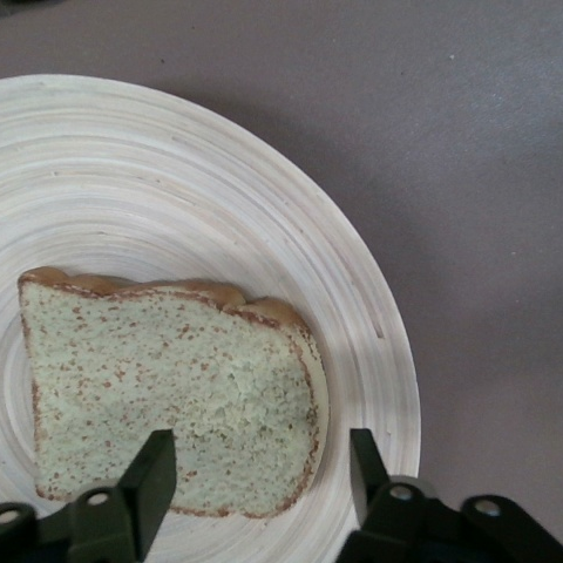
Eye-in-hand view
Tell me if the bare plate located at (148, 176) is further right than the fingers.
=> no
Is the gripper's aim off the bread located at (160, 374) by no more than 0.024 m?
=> no
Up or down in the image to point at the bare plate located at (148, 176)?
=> up
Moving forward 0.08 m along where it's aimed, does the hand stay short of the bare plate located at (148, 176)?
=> no
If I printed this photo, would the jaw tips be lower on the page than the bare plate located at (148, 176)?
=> yes
